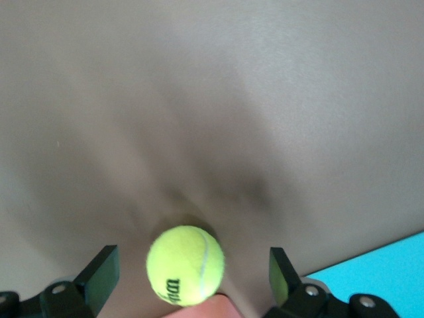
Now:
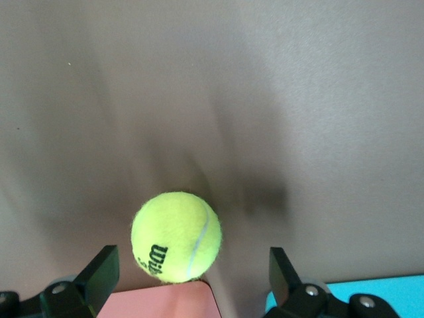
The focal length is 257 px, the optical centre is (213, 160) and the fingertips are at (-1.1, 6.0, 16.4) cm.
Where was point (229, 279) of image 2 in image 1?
[242, 285]
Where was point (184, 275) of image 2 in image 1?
[199, 297]
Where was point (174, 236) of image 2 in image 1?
[182, 268]
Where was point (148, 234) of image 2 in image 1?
[161, 272]
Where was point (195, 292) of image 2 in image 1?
[215, 306]
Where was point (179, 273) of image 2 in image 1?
[195, 297]
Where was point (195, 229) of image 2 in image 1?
[198, 257]
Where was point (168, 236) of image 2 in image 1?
[177, 270]
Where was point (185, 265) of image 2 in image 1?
[198, 290]
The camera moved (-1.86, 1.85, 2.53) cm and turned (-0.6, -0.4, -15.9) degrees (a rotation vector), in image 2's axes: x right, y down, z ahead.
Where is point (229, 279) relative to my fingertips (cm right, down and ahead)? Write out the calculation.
In image 1: (242, 285)
Lens distortion: small
Corrected for the turn = (242, 285) rotated by (0.6, 0.4, 15.9) degrees = (209, 285)
Parallax in x = 209 - 229 = -20 px
Pixels from centre = 209 - 213 = -4 px
Depth = (focal length · move right - pixels from centre · move ahead) / parallax = (257 · (-1.86) - (-4) · 2.53) / (-20) = (-478.02 - (-10.12)) / (-20) = -467.9 / (-20) = 23.4 cm
Right of the camera = (x - centre x) · depth / focal length = (229 - 213) · 23.4 / 257 = 1.5 cm
Down from the camera = (y - centre y) · depth / focal length = (279 - 160) · 23.4 / 257 = 10.8 cm
Offset = (right, down, depth) - fingertips = (1.5, 10.8, 23.4) - (-1.1, 6.0, 16.4) = (2.6, 4.8, 7.0) cm
Would the fingertips close on that exact spot? no
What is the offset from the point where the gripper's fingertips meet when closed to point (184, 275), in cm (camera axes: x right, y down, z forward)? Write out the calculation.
In image 1: (199, 297)
Lens distortion: small
Corrected for the turn = (199, 297) rotated by (0.6, 0.4, 15.9) degrees = (164, 285)
Parallax in x = 164 - 184 = -20 px
Pixels from centre = 164 - 213 = -49 px
Depth = (focal length · move right - pixels from centre · move ahead) / parallax = (257 · (-1.86) - (-49) · 2.53) / (-20) = (-478.02 - (-123.97)) / (-20) = -354.05 / (-20) = 17.7 cm
Right of the camera = (x - centre x) · depth / focal length = (184 - 213) · 17.7 / 257 = -2.0 cm
Down from the camera = (y - centre y) · depth / focal length = (275 - 160) · 17.7 / 257 = 7.9 cm
Offset = (right, down, depth) - fingertips = (-2.0, 7.9, 17.7) - (-1.1, 6.0, 16.4) = (-0.9, 1.9, 1.3) cm
Would the fingertips close on that exact spot? no
